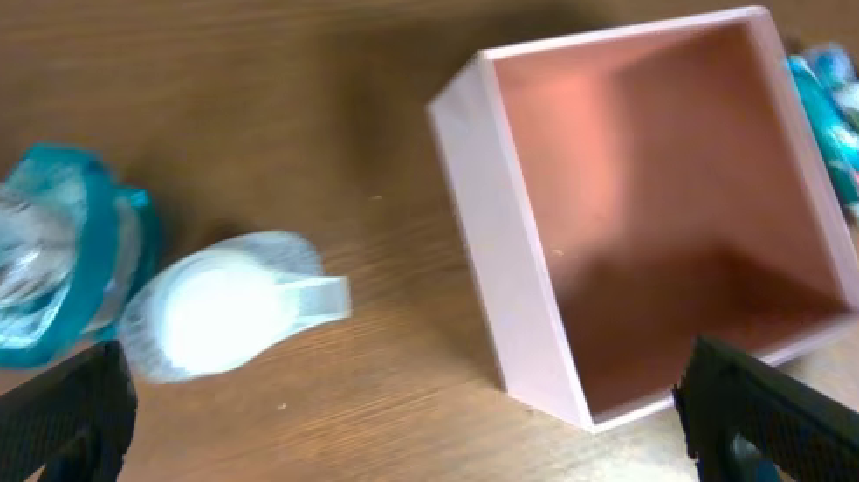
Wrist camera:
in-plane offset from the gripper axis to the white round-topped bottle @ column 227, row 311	left by 54 mm, down by 40 mm
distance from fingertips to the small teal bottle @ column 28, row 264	121 mm
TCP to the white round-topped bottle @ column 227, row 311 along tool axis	62 mm
